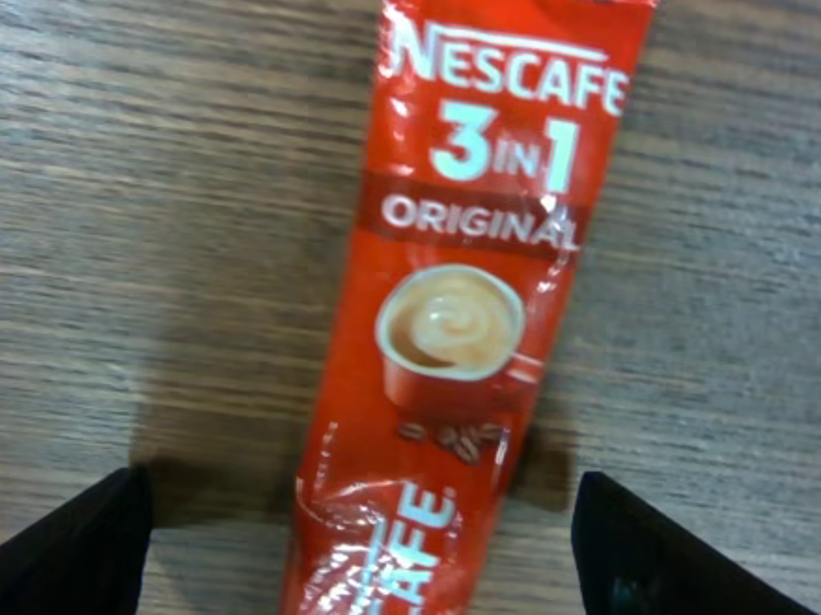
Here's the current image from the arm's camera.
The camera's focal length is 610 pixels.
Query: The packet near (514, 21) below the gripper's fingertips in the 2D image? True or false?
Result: False
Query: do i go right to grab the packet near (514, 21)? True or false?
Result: True
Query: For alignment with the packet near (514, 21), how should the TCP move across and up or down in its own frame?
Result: Right 0.7in, up 2.7in
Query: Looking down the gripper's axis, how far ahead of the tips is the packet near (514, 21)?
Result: About 0.3in
